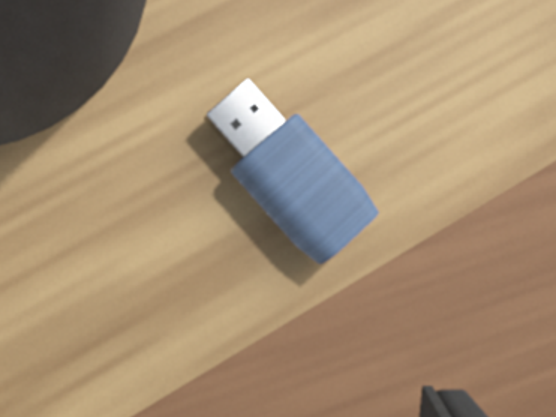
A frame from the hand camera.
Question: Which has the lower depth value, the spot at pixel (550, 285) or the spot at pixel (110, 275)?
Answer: the spot at pixel (110, 275)

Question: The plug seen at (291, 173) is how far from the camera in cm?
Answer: 15.3 centimeters

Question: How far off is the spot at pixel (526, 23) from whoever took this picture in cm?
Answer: 18.2 centimeters

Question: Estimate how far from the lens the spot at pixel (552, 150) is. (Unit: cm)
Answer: 17.9 centimeters

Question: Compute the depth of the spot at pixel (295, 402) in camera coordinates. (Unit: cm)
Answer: 15.8 centimeters

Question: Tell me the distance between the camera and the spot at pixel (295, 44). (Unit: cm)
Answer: 16.8 centimeters

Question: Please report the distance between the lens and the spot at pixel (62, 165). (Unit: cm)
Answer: 15.2 centimeters

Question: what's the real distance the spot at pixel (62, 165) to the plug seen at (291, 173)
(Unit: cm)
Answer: 4.7 centimeters

